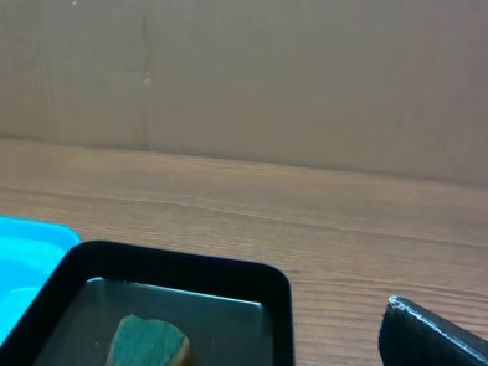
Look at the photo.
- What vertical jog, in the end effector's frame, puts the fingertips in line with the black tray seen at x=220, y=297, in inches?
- 6.9 in down
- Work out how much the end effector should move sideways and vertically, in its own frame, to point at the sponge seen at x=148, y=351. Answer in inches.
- 1.0 in left, 5.8 in down
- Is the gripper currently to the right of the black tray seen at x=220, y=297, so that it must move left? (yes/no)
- no
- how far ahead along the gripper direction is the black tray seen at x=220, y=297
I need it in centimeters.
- 20.1 cm
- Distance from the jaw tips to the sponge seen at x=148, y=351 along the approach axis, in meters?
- 0.119 m
